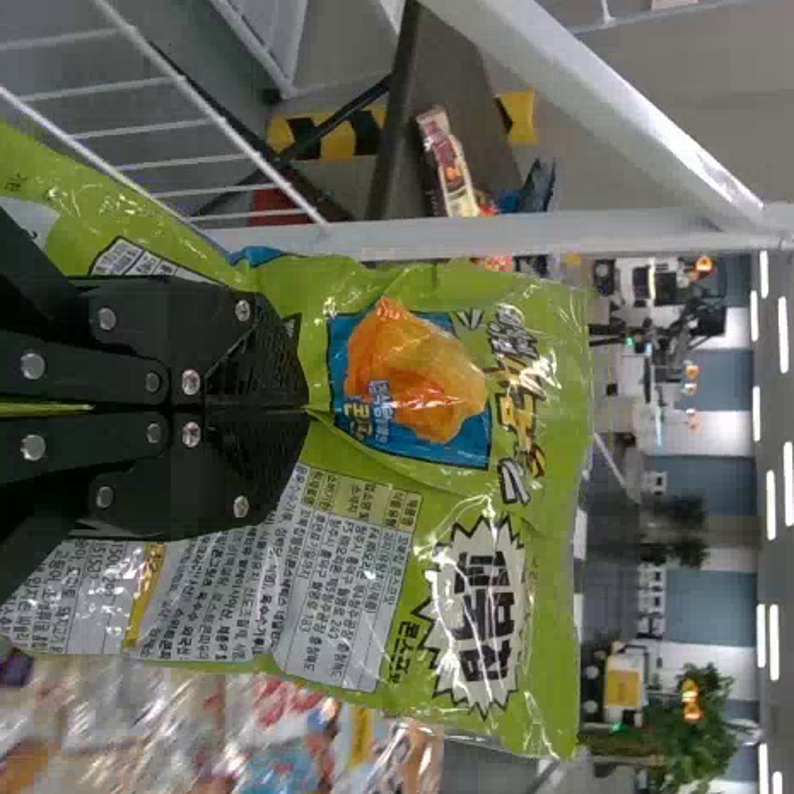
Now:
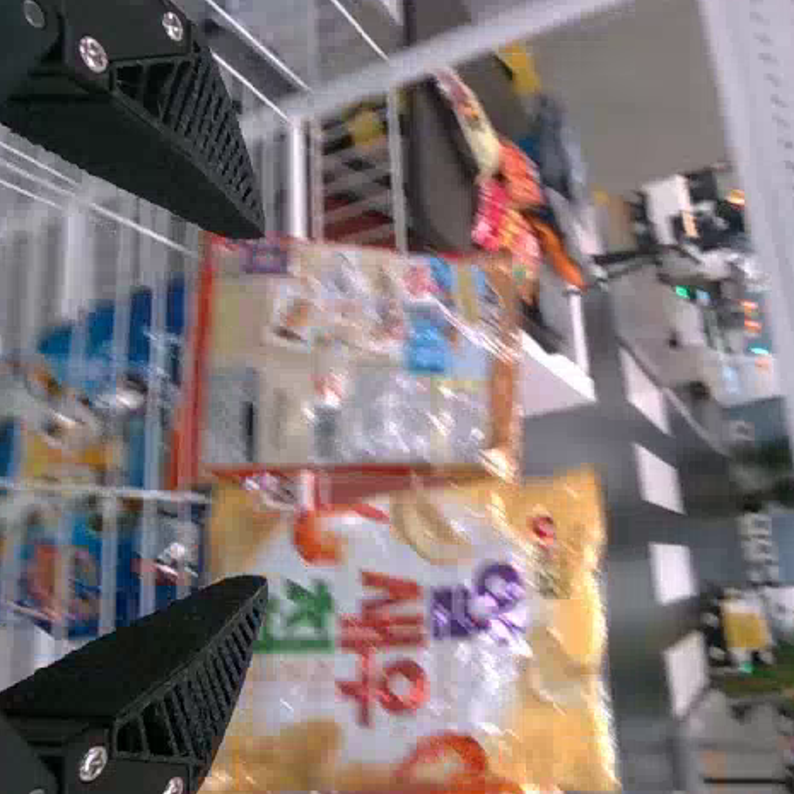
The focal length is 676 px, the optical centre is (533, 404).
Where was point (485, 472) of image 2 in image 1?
out of view
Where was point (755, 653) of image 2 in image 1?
[628, 712]
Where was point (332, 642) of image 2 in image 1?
out of view
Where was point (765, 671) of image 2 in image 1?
[634, 733]
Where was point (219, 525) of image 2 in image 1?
out of view
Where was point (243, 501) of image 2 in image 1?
out of view
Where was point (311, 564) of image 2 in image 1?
out of view
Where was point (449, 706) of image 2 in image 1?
out of view
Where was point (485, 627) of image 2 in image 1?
out of view
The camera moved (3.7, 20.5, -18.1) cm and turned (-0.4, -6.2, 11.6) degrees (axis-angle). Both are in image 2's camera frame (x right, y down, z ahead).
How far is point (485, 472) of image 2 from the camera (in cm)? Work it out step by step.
Match in image 1: out of view, so can't triangulate
Depth by eye ≈ 43.3 cm
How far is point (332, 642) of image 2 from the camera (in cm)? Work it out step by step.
Match in image 1: out of view, so can't triangulate
Depth by eye ≈ 36.5 cm
